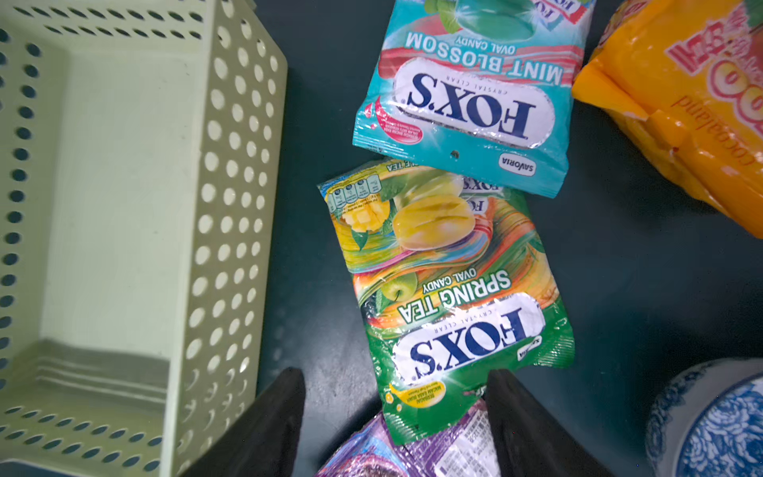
Query: If the gripper moved sideways into the mint packet at (467, 103), which side of the gripper, right or left, would trail behind the contact, as the camera sees it?
Result: left
Query: If the mint packet at (467, 103) slid straight toward the gripper, which way would it move across this image, left or right?
Result: left
